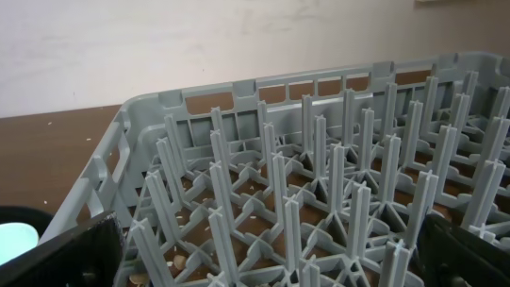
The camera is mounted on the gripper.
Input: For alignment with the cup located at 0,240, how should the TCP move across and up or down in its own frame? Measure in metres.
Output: The alignment correction needed for the cup located at 0,240 in the gripper's own frame is 0.200 m to the left and 0.108 m down.
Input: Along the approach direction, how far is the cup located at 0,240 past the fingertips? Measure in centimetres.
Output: The gripper's remaining advance to be level with the cup located at 0,240 is 9.6 cm.
